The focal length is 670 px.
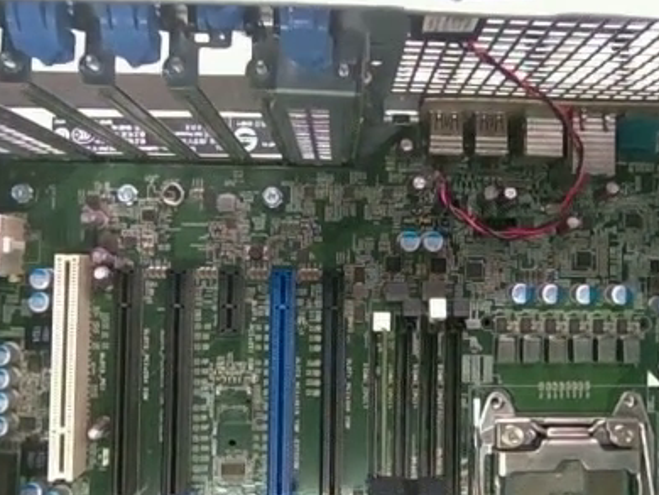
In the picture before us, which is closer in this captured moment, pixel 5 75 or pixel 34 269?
pixel 5 75

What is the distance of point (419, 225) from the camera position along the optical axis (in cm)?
27.5

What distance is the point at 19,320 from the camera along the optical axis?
0.900 feet

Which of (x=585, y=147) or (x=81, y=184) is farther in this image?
(x=81, y=184)

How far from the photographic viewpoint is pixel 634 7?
125 mm

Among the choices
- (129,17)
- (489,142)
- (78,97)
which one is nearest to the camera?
(129,17)

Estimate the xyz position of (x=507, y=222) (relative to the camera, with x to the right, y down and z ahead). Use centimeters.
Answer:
(7.3, -1.0, 26.7)

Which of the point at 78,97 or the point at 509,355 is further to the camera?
the point at 509,355

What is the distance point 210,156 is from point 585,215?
0.157 m

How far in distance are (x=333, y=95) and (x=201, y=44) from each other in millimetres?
35

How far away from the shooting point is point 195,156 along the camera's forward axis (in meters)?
0.268

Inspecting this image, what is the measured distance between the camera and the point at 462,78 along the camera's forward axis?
0.721ft

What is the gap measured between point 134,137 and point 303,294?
90 mm

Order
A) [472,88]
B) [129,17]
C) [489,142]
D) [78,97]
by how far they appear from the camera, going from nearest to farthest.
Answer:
1. [129,17]
2. [78,97]
3. [472,88]
4. [489,142]

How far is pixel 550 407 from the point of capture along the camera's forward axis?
0.270 m

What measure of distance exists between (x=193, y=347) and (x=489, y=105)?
15.0 centimetres

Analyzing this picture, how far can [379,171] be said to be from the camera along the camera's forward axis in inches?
10.87

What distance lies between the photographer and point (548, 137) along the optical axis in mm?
247

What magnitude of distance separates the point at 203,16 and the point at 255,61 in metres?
0.016

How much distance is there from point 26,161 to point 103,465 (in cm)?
12.7

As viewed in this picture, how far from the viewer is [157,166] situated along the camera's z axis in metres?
0.278

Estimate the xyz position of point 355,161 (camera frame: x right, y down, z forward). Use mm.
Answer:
(11, -36, 275)

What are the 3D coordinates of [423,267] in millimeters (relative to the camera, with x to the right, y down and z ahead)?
(39, 8, 273)
